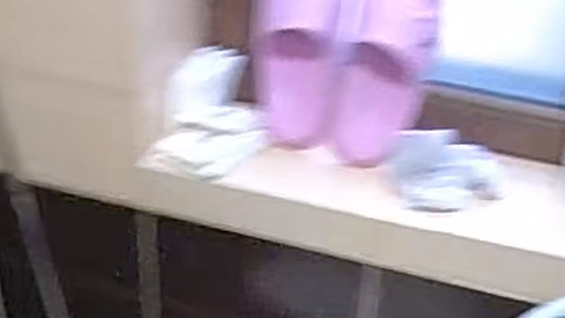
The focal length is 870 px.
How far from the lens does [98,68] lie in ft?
3.415

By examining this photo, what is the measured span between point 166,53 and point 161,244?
249 millimetres

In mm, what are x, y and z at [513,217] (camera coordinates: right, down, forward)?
(273, 70, 1012)

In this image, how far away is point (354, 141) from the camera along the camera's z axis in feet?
3.522

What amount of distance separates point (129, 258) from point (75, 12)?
33.5cm

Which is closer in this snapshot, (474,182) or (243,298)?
(474,182)

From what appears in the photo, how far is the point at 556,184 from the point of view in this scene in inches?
40.19

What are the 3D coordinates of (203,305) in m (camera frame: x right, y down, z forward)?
(-0.106, 0.199, 1.175)

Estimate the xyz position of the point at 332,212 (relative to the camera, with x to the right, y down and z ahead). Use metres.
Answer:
(0.061, 0.065, 1.060)

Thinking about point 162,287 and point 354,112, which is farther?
point 162,287

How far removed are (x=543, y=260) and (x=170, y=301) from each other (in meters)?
0.502

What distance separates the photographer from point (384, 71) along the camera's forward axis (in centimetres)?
105.5

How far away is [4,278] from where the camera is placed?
50.62 inches

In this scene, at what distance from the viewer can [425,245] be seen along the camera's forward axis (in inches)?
40.75

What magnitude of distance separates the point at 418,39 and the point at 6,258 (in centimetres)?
66.9

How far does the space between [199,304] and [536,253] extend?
1.495 ft

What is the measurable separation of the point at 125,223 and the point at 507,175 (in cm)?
49.1

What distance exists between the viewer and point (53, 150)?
1098 millimetres

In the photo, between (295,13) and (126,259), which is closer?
(295,13)

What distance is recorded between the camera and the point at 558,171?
102.6 centimetres

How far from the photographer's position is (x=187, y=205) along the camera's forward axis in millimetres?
1079
